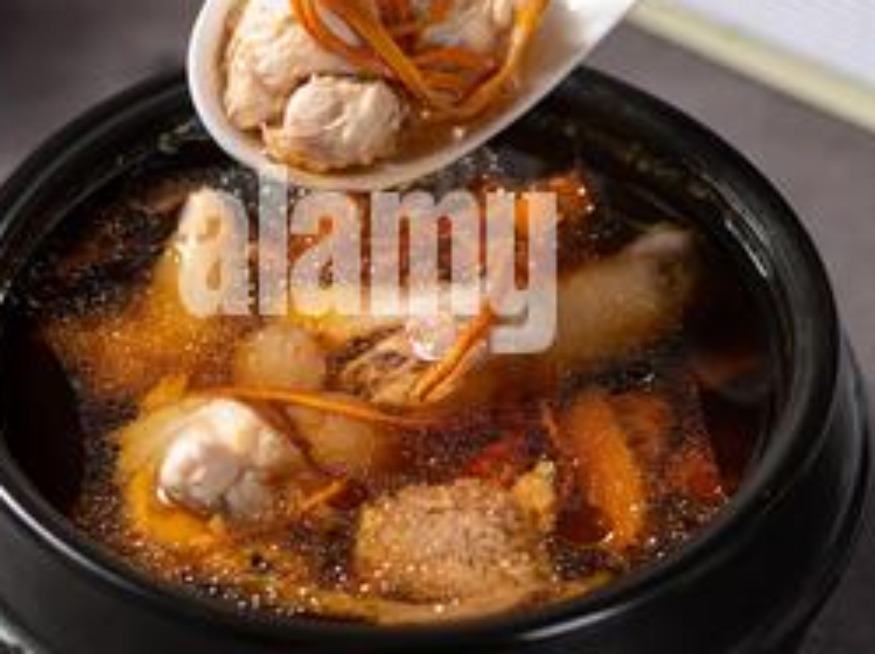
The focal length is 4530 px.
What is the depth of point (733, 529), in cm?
82.4
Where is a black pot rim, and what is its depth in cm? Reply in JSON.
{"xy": [316, 631], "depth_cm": 80.7}
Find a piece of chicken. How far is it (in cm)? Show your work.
Location: (582, 327)
Endpoints: (344, 389), (694, 278)
Size in the image = √((694 - 344)² + (389 - 278)²) = 367 px
True size ≈ 7.2 cm
Depth = focal length × true size / size in the image = 4530 × 7.2 / 367 = 88.9 cm
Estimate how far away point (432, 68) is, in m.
0.880
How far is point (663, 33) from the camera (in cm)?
111.3
